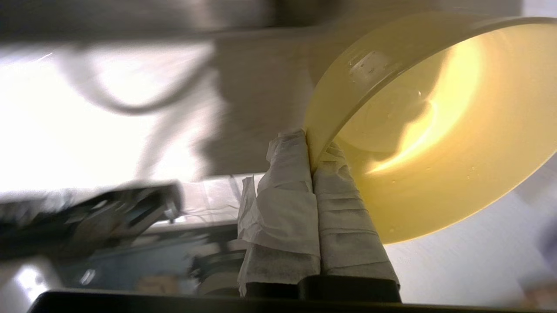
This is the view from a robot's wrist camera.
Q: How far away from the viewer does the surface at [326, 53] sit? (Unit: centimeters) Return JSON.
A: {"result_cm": 17.6}
